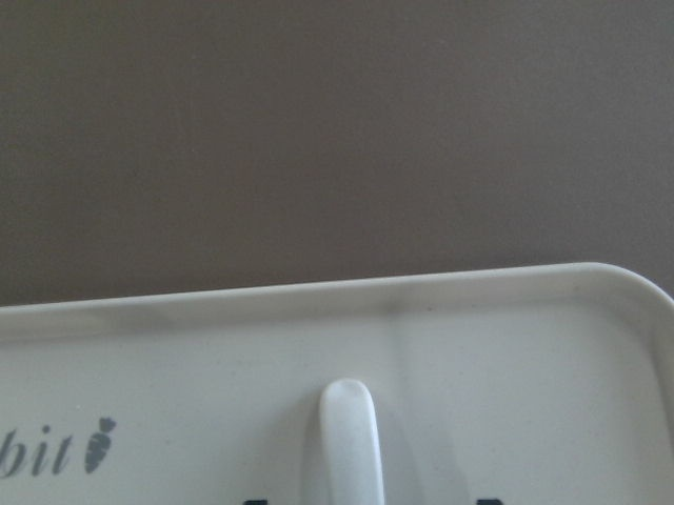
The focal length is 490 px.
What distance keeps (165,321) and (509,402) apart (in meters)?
0.12

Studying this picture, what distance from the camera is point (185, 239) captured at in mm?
176

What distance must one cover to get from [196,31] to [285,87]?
0.04 metres

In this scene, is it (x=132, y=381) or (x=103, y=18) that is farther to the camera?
(x=103, y=18)

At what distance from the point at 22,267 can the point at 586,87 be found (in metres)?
0.22

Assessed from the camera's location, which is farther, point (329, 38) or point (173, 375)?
point (329, 38)

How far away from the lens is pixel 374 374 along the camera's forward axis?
0.534 ft

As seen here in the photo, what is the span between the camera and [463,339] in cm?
16.6

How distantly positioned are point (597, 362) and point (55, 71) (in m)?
0.23

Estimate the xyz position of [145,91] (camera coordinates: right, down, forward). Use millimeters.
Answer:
(-74, -64, 190)

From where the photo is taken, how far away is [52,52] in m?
0.19

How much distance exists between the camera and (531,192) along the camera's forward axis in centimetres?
18.2

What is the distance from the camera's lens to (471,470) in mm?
155

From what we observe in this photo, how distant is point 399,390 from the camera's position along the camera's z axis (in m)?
0.16

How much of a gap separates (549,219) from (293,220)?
0.307 ft

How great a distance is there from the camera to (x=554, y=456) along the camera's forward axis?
0.16 metres

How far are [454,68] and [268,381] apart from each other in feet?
0.45

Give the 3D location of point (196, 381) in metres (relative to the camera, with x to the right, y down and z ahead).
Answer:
(-0.047, 0.042, 0.162)

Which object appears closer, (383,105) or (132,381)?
(132,381)

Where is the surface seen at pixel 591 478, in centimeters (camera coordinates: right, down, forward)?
(8.0, 7.1, 15.5)

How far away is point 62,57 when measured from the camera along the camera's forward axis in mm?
193
